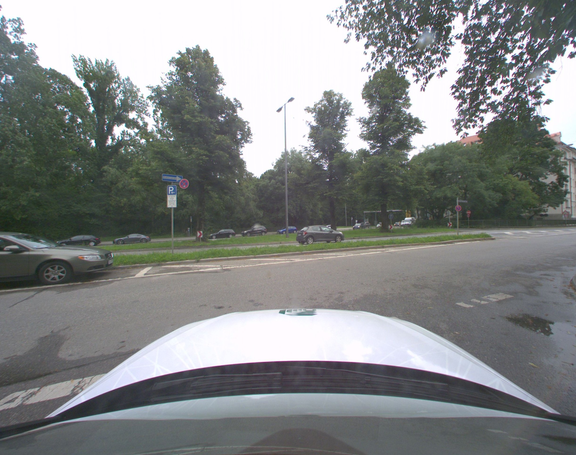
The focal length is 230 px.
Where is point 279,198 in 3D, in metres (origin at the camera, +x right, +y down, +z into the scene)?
(-2.24, -7.41, 59.59)

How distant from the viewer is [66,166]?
35206 millimetres

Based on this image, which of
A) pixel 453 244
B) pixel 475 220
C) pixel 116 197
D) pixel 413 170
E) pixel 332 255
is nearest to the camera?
pixel 332 255

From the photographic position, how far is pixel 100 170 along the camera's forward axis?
1538 inches

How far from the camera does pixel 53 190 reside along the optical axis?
131 feet

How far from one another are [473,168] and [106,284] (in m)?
44.7

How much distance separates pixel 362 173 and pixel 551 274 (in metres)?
27.8

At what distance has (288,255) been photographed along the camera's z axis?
10.7 m

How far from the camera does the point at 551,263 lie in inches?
302

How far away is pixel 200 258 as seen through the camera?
9640 millimetres

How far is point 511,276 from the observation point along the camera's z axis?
6.03 m

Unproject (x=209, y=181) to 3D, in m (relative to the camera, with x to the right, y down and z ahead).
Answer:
(-6.44, -3.78, 18.94)

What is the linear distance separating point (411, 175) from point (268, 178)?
32141 millimetres

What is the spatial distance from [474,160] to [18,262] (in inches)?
563

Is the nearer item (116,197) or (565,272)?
(565,272)

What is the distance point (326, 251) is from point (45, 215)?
1586 inches

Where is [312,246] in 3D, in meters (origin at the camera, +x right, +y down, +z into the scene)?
(1.30, 1.00, 11.84)

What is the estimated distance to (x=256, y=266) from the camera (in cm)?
828

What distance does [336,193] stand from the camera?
2732 centimetres

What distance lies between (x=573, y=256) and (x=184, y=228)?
153 feet

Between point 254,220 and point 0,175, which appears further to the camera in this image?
point 254,220

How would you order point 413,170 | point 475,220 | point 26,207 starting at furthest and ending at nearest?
point 475,220 > point 26,207 > point 413,170

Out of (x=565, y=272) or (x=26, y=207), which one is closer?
(x=565, y=272)
